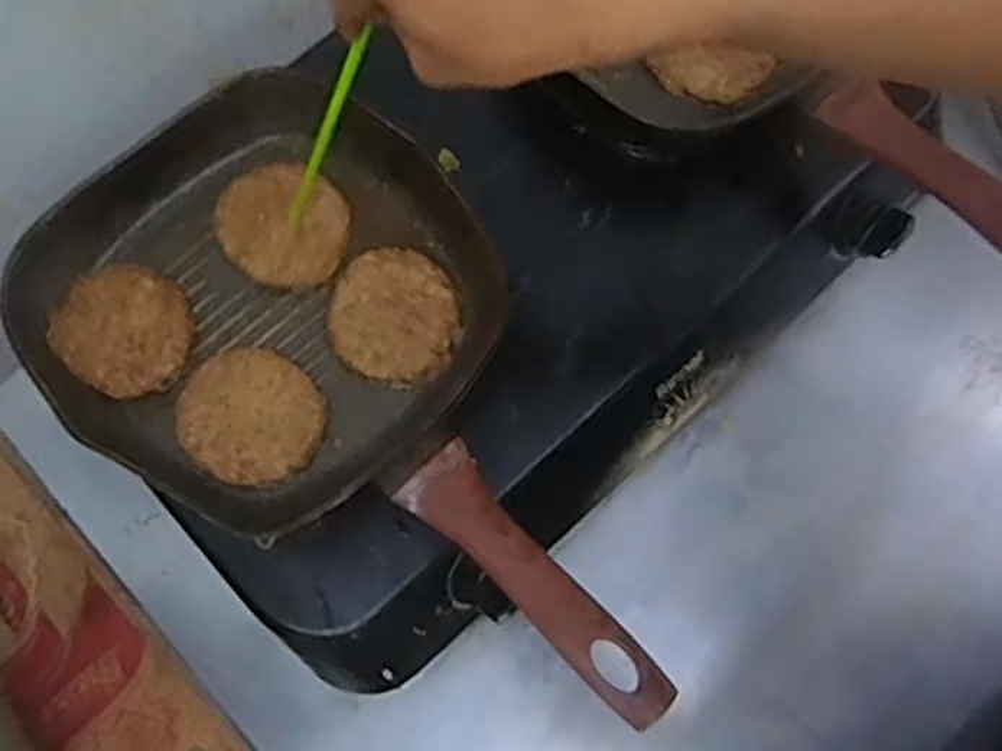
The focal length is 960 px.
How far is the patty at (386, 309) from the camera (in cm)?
56.1
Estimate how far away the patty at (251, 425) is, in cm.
53.9
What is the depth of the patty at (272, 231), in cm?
57.8
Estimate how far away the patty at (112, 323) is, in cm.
55.3
